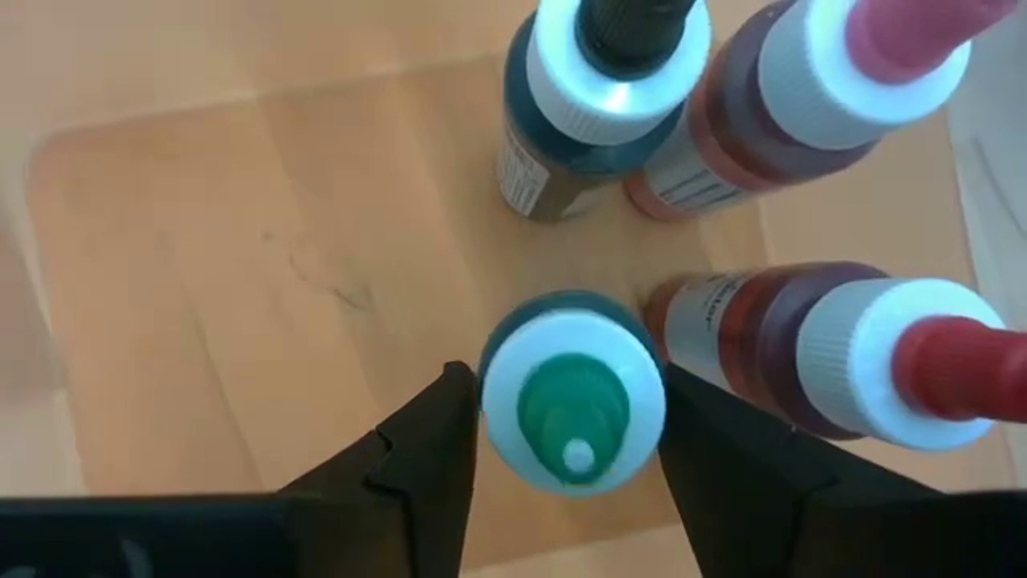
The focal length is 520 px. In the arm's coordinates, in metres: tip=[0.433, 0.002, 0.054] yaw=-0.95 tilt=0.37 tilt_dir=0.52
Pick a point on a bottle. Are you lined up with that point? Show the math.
Bottle: at (607, 55)
Where the gripper would land: (565, 380)
Error right in the image ≈ 0.002 m
Error up in the image ≈ 0.054 m
Image right, in the arm's axes = (cos(yaw), sin(yaw)) = (cos(-0.95), sin(-0.95)) = (0.582, -0.813)
Image up, in the arm's axes = (-sin(yaw), cos(yaw)) = (0.813, 0.582)
Move = error right · image right + error up · image up = 0.002 · (0.582, -0.813) + 0.054 · (0.813, 0.582) = (0.045, 0.030) m
Target = tip + move = (0.433, 0.002) + (0.045, 0.030) = (0.478, 0.032) m
Length of the move = √(0.045² + 0.030²) = 0.054 m
Lined up (within 0.02 m)? 0.054 ≥ 0.02, so no
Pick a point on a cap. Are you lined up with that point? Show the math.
Cap: at (960, 360)
Where the gripper would land: (565, 380)
Error right in the image ≈ 0.049 m
Error up in the image ≈ 0.010 m
Image right, in the arm's axes = (cos(yaw), sin(yaw)) = (cos(-0.95), sin(-0.95)) = (0.582, -0.813)
Image up, in the arm's axes = (-sin(yaw), cos(yaw)) = (0.813, 0.582)
Move = error right · image right + error up · image up = 0.049 · (0.582, -0.813) + 0.010 · (0.813, 0.582) = (0.037, -0.034) m
Target = tip + move = (0.433, 0.002) + (0.037, -0.034) = (0.470, -0.032) m
Length of the move = √(0.037² + (-0.034)²) = 0.050 m
Lined up (within 0.02 m)? 0.050 ≥ 0.02, so no
